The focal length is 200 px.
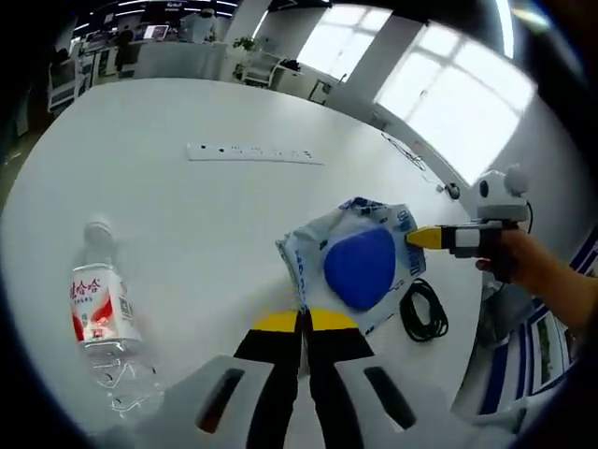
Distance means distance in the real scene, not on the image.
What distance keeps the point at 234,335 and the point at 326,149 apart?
1.578 ft

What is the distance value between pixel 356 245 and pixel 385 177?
502 millimetres

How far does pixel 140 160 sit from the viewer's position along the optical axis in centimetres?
20.5

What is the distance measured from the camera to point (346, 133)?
733mm

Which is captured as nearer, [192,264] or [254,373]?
[254,373]

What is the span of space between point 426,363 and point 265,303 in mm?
258

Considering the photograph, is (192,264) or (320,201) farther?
(320,201)

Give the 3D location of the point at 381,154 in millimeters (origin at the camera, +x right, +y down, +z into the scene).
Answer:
(337, -295, 777)

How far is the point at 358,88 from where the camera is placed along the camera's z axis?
7.841 feet

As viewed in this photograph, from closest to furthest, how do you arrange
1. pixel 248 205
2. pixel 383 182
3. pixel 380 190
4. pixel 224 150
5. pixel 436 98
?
pixel 248 205 → pixel 224 150 → pixel 380 190 → pixel 383 182 → pixel 436 98

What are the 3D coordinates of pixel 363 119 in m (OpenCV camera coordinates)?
(0.521, -0.903, 1.502)

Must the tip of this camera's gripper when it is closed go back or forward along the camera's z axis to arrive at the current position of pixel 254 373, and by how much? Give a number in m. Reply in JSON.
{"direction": "back", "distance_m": 0.072}

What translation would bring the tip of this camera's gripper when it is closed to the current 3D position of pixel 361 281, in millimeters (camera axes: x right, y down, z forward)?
(50, -1, 31)

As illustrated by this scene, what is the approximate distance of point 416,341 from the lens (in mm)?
215

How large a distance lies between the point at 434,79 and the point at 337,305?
282.0 centimetres

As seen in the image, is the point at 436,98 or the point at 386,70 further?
the point at 386,70

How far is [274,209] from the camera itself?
0.875ft

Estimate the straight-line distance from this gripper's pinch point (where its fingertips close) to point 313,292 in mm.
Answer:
13

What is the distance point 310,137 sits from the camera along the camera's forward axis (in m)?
0.508

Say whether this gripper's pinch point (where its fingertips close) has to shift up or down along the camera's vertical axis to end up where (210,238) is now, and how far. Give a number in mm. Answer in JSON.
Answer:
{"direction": "up", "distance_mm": 34}

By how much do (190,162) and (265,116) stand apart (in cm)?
31.9

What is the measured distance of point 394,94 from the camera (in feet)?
6.725

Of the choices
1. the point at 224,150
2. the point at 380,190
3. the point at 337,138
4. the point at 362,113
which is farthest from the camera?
the point at 362,113

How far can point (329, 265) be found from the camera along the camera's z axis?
0.473 ft

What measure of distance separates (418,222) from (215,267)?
510 mm

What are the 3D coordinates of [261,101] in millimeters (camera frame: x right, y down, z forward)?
(-150, -417, 576)

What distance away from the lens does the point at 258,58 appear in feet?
7.023
